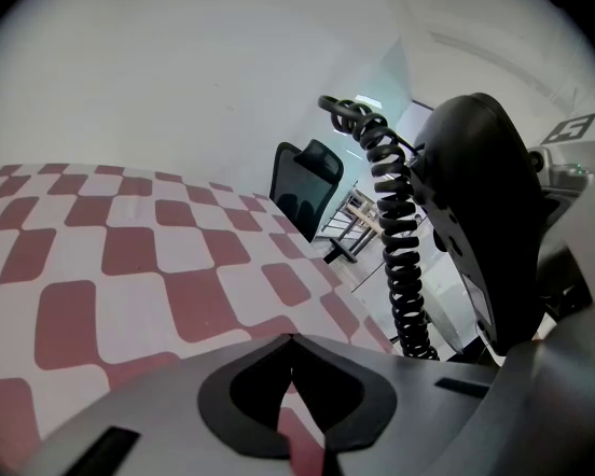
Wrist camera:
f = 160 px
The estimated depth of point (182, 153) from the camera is 708 millimetres.
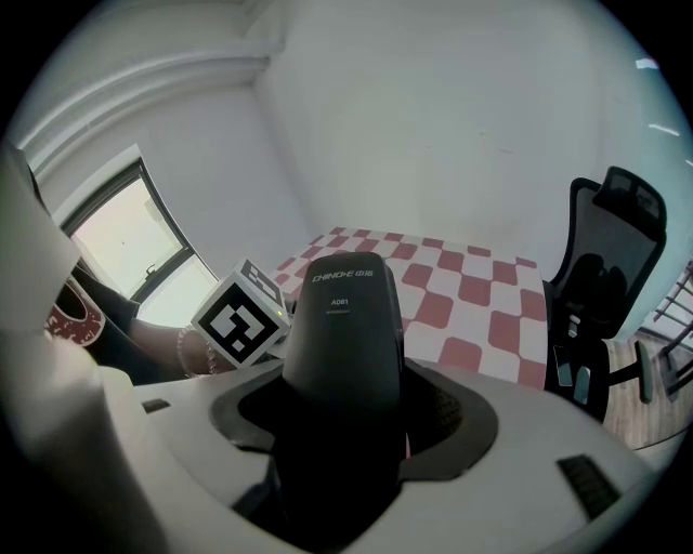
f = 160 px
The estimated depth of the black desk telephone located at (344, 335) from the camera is 79 millimetres.
